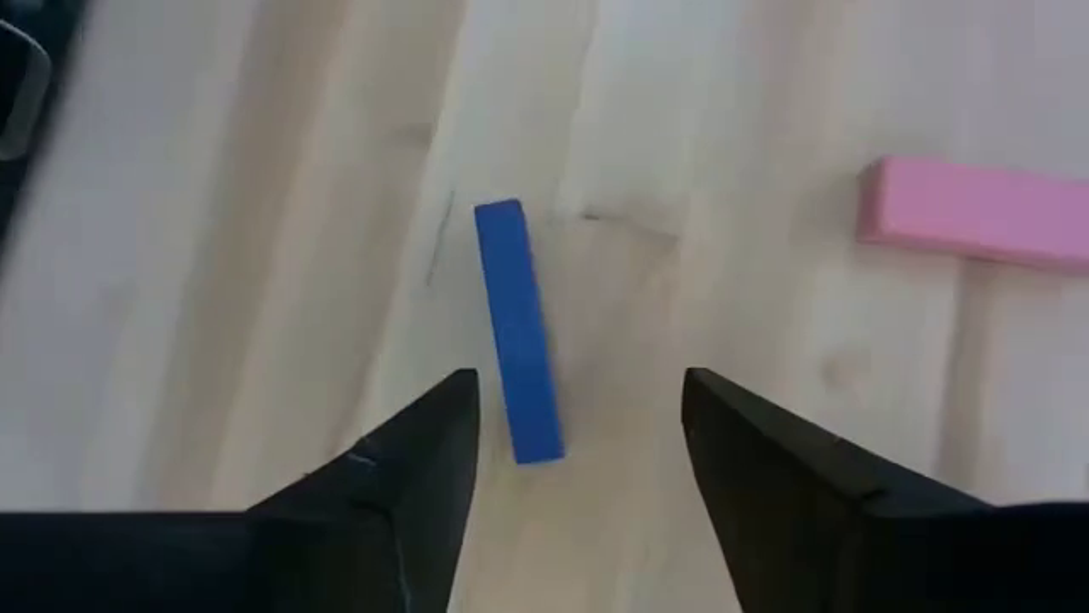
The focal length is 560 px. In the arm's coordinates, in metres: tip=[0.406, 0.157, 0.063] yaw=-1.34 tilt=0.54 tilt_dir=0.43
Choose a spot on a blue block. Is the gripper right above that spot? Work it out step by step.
Blue block: at (519, 332)
Spot straight below the gripper: (598, 397)
Gap right in the image ~ -0.022 m
Gap up in the image ~ 0.017 m
Image right, in the arm's axes = (cos(yaw), sin(yaw)) = (cos(-1.34), sin(-1.34)) = (0.229, -0.973)
Image up, in the arm's axes = (-sin(yaw), cos(yaw)) = (0.973, 0.229)
Move = gap right * image right + gap up * image up = -0.022 * (0.229, -0.973) + 0.017 * (0.973, 0.229) = (0.012, 0.025) m
Target = tip + move = (0.406, 0.157) + (0.012, 0.025) = (0.418, 0.182) m
Distance to move = sqrt(0.012**2 + 0.025**2) = 0.028 m
Lined up (within 0.02 m)? 0.028 >= 0.02, so no
